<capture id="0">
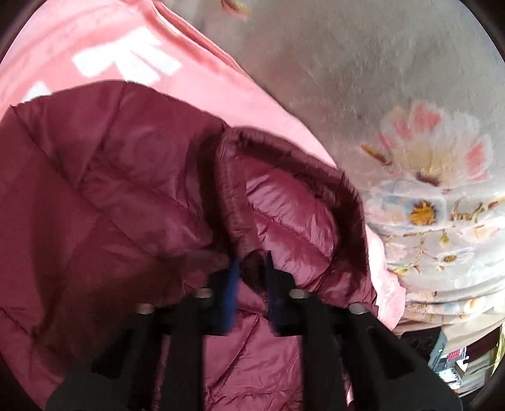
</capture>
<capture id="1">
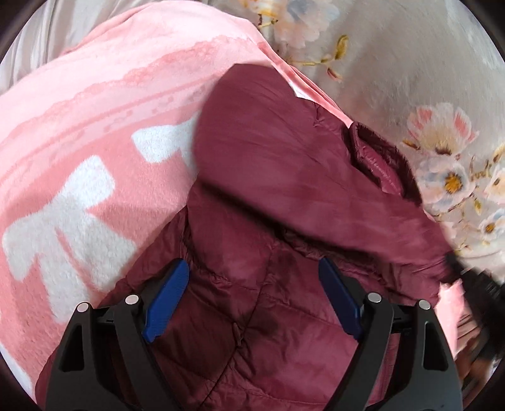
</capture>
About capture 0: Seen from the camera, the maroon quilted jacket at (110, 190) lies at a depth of 8.9 centimeters.
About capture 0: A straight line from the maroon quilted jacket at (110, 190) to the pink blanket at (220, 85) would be 16.4 centimeters long.
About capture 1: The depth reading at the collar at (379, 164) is 33.0 centimeters.
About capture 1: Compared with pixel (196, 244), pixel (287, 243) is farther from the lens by 3.4 centimeters.
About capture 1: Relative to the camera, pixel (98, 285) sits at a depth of 8.3 centimeters.
